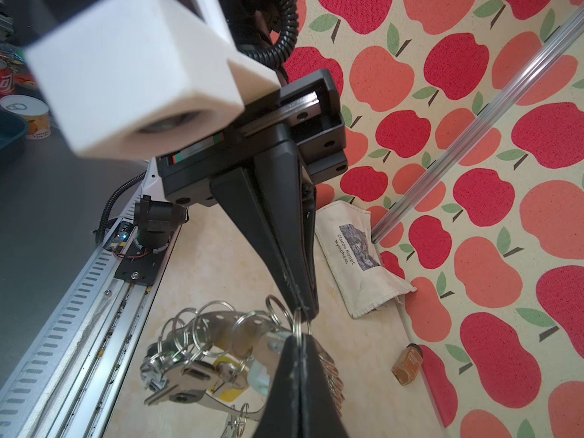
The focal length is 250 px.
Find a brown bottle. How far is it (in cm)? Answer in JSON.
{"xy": [407, 365], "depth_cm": 62.4}
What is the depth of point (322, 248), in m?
0.82
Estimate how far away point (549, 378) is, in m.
0.50
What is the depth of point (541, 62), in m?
0.66
